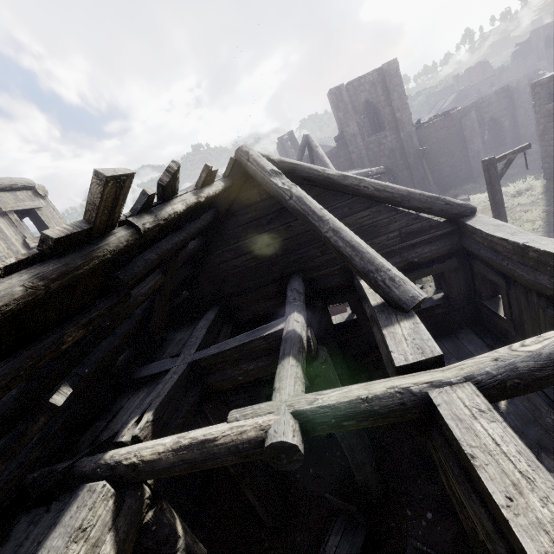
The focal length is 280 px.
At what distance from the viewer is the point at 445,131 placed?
82.7 ft

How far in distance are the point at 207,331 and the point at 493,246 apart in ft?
19.9

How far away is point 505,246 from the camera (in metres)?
4.93

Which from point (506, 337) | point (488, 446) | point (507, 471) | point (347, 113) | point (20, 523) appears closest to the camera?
point (507, 471)

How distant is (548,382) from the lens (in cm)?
248

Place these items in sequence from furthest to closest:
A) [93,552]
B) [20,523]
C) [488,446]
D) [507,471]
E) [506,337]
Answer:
1. [506,337]
2. [20,523]
3. [93,552]
4. [488,446]
5. [507,471]

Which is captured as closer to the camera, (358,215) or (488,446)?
(488,446)

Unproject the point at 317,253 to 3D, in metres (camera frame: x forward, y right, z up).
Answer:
(6.90, 1.00, 0.59)

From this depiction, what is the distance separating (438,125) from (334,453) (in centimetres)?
2852

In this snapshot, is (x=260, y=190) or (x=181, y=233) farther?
(x=260, y=190)

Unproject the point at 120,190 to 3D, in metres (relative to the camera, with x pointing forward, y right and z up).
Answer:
(2.38, -1.34, 0.75)

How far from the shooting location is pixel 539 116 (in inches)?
631

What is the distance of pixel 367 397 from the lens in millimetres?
2822

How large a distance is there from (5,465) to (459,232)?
8218 mm

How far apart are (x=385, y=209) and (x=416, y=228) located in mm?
879

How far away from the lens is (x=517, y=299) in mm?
5375

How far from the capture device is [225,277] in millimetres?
7406

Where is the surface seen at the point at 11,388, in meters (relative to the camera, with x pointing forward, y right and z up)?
(2.12, -2.03, -0.85)

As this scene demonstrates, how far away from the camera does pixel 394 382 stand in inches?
112

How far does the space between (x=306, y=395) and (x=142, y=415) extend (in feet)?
9.02

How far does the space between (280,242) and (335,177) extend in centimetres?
199

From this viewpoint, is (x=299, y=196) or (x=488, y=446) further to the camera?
(x=299, y=196)

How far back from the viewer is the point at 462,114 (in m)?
24.8
